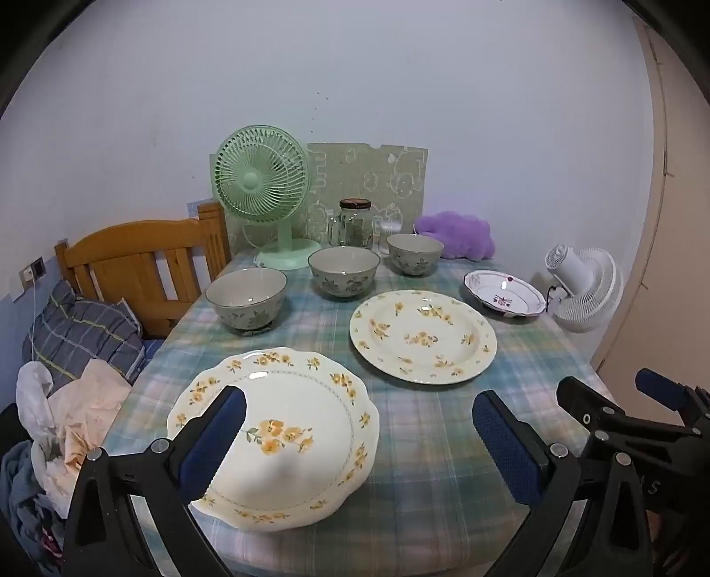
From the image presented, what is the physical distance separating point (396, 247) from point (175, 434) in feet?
1.58

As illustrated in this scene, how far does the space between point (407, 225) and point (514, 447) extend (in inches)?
28.47

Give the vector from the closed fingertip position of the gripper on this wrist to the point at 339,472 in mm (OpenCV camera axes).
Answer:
(-16, 108, 80)

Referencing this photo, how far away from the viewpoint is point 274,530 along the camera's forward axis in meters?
0.14

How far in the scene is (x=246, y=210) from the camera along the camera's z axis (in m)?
0.50

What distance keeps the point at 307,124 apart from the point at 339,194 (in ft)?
0.69

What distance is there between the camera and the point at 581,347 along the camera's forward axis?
1.01 metres

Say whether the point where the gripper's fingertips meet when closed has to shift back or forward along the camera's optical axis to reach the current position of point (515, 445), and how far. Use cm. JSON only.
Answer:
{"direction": "back", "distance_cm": 6.2}

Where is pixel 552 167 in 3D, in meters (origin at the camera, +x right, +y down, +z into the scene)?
(0.616, -0.450, 0.610)

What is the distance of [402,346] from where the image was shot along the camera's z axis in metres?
0.38

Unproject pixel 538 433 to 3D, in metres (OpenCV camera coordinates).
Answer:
(0.214, 0.146, 0.246)

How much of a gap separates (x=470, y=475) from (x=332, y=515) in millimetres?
136

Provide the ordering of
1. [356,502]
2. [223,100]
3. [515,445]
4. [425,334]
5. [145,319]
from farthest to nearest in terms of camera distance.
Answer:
1. [145,319]
2. [223,100]
3. [425,334]
4. [356,502]
5. [515,445]

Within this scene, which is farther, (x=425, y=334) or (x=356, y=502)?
(x=425, y=334)

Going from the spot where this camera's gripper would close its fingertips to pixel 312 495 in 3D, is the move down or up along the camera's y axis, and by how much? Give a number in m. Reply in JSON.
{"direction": "down", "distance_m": 0.122}

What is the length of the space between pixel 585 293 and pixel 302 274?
0.80 meters

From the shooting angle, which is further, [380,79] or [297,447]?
[380,79]

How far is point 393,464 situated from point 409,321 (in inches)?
9.20

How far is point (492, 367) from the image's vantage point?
346 mm

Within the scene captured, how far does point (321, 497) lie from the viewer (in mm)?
183

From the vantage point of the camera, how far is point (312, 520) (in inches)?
6.13

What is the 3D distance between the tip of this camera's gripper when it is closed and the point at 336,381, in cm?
17.0

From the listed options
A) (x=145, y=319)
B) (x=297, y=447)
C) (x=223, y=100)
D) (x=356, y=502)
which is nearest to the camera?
(x=356, y=502)

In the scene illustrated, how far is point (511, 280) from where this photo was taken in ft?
1.73

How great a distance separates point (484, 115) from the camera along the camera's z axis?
54.8 cm

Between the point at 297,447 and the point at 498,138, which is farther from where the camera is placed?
the point at 498,138

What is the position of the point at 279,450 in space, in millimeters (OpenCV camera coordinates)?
(-77, 137, 234)
